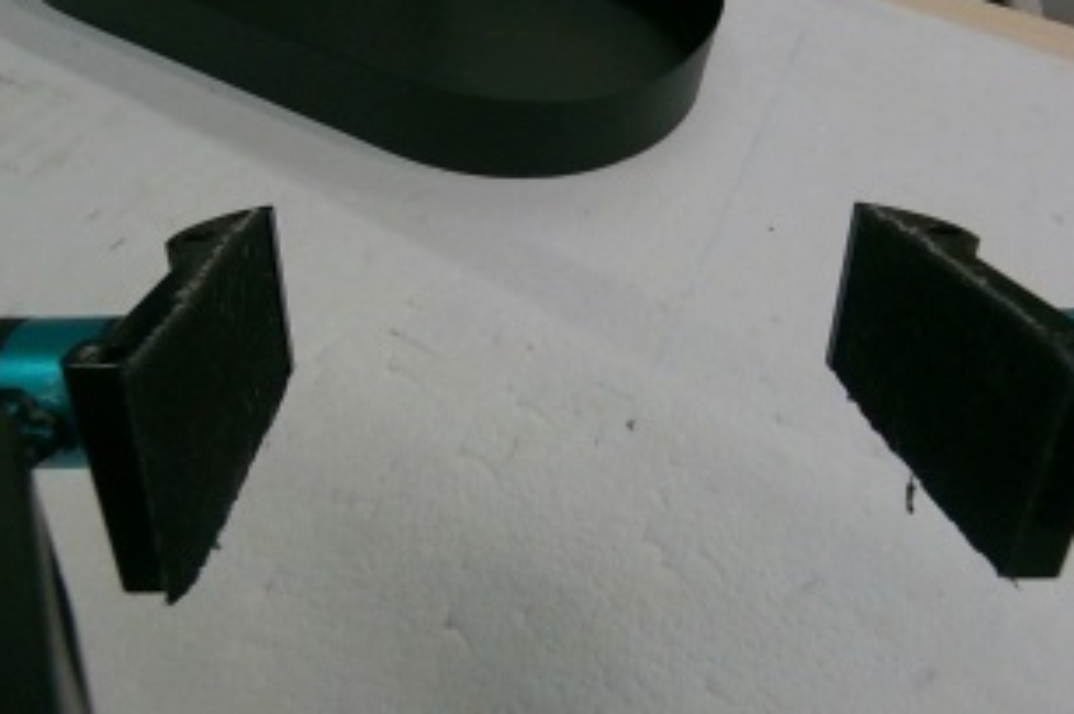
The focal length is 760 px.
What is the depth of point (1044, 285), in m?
0.225
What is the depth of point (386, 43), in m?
0.285
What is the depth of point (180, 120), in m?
0.248
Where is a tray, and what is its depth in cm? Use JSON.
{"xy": [495, 120], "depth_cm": 22.5}
